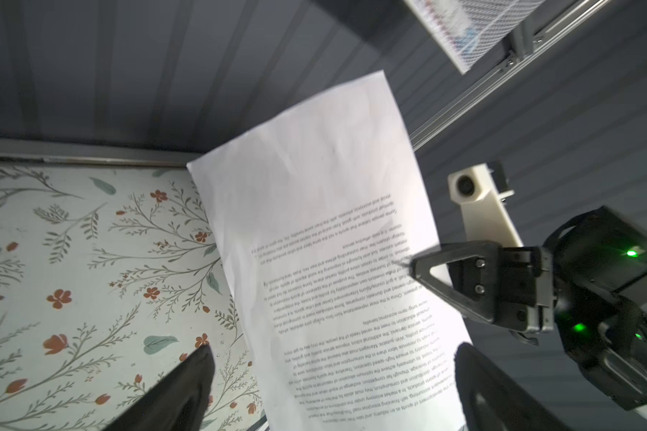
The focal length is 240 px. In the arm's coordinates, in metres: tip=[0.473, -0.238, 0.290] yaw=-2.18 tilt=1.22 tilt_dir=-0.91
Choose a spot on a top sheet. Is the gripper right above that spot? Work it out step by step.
Top sheet: at (313, 192)
Where the gripper would land: (173, 397)
Gap right in the picture ≈ 0.021 m
Gap up in the picture ≈ 0.131 m
Picture right, in the arm's axes = (cos(yaw), sin(yaw)) = (cos(-2.18), sin(-2.18)) = (-0.572, -0.820)
Picture up, in the arm's axes = (-sin(yaw), cos(yaw)) = (0.820, -0.572)
Move = gap right * picture right + gap up * picture up = 0.021 * (-0.572, -0.820) + 0.131 * (0.820, -0.572) = (0.095, -0.092) m
Target = tip + move = (0.473, -0.238) + (0.095, -0.092) = (0.568, -0.330) m
Distance to move = sqrt(0.095^2 + (-0.092)^2) = 0.132 m
Lined up (within 0.02 m)? 0.132 >= 0.02, so no
